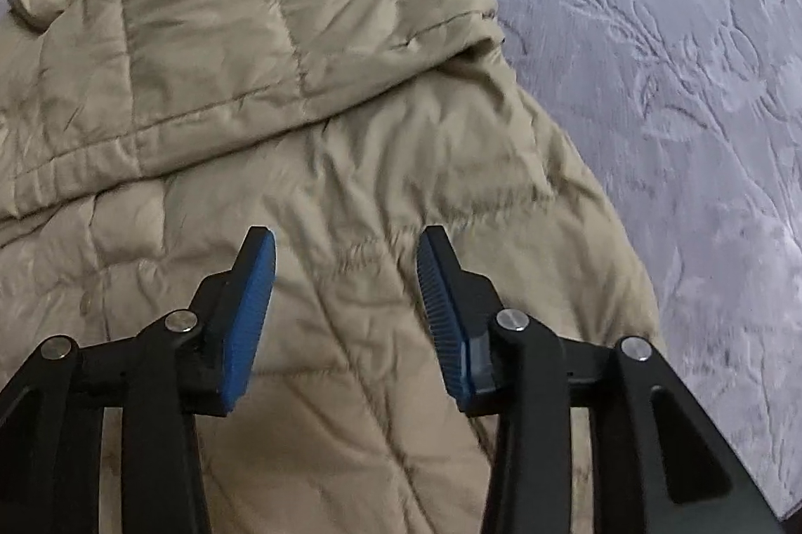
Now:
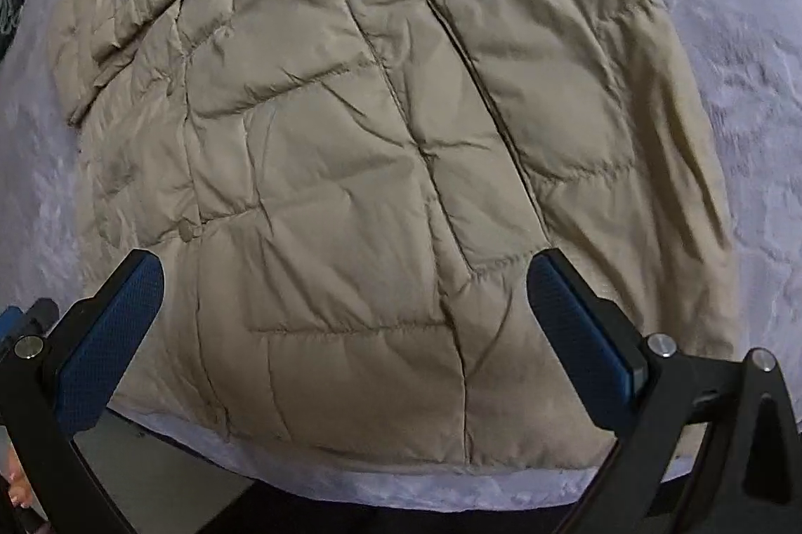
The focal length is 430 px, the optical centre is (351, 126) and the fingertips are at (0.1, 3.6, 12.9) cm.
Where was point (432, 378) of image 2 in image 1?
out of view
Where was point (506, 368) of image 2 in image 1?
out of view
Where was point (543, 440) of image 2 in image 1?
out of view
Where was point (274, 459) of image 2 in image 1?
out of view
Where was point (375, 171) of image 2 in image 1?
[350, 475]
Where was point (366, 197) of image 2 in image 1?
[341, 495]
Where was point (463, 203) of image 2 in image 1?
[442, 505]
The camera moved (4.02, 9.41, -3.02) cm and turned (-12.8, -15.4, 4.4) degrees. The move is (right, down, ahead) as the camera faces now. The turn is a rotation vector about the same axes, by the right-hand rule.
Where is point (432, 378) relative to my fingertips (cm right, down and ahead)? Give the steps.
Match in image 1: out of view, so can't triangulate
Depth by eye: about 16.4 cm
Right of the camera: about 3.6 cm
Down from the camera: about 11.1 cm
From the fingertips = (right, down, depth) - fingertips = (3.6, 11.1, 16.4) - (0.1, 3.6, 12.9) = (3.5, 7.5, 3.5) cm
If I closed now, would that point be between the fingertips? no
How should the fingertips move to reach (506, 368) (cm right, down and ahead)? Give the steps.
Match in image 1: out of view, so can't triangulate
Depth by eye: about 14.8 cm
Right of the camera: about 6.4 cm
Down from the camera: about 10.0 cm
From the fingertips = (right, down, depth) - fingertips = (6.4, 10.0, 14.8) - (0.1, 3.6, 12.9) = (6.3, 6.4, 1.9) cm
If I closed now, would that point be between the fingertips? no
